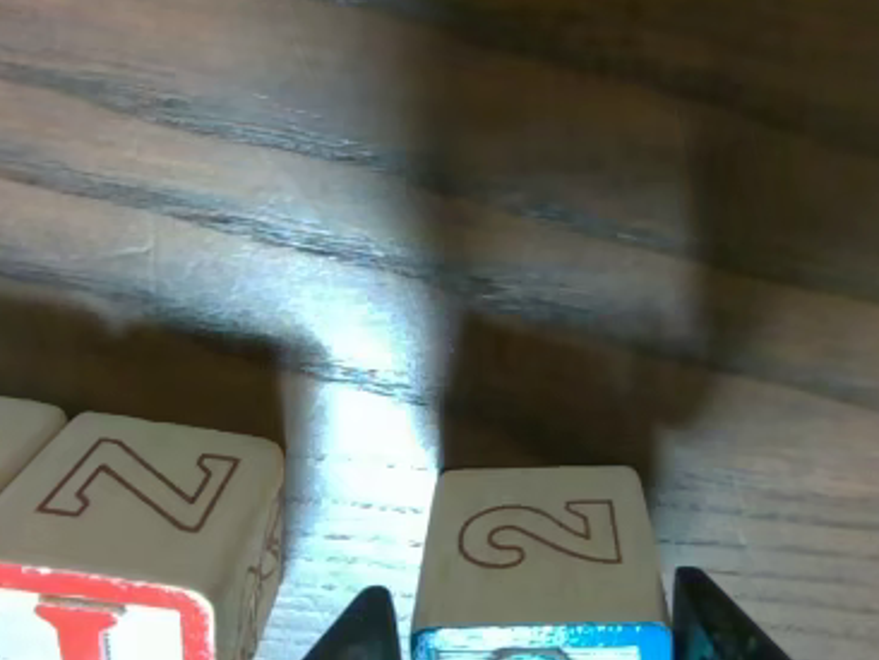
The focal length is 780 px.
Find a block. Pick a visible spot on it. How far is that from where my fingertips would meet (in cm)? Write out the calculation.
Where the fingertips would meet: at (512, 644), depth ≈ 9.5 cm
Block: at (539, 603), depth ≈ 8.8 cm
Forward = object depth - fingertip depth = 8.8 - 9.5 = -0.7 cm
Right of the fingertips ≈ 0.3 cm
Down from the fingertips ≈ -0.7 cm
Total distance = √(forward² + right² + down²) = √((-0.7)² + 0.3² + (-0.7)²) = 1.0 cm
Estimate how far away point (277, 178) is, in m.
0.094
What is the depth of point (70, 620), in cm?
8.6
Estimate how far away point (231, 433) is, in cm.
11.0
